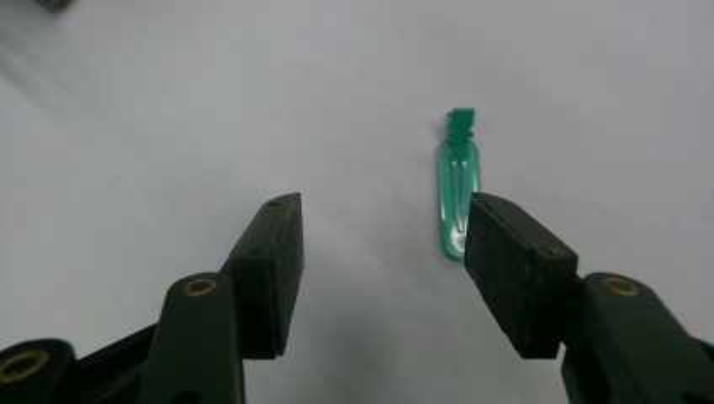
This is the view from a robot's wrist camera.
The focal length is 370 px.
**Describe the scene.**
A small green plastic item with rounded ends lies on a plain, pale surface. Two dark gripper fingers reach in from the lower left and lower right. A bit of a dark object shows at the top left corner.

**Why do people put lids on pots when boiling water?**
A lid traps heat, so the water boils faster.

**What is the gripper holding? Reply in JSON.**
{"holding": null}

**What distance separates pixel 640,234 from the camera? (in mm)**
129

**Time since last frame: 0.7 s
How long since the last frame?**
It has been 0.7 s since the last frame.

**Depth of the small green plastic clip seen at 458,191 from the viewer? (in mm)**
133

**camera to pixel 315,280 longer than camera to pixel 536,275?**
yep

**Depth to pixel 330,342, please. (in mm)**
128

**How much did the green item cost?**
Can't tell from a photo.

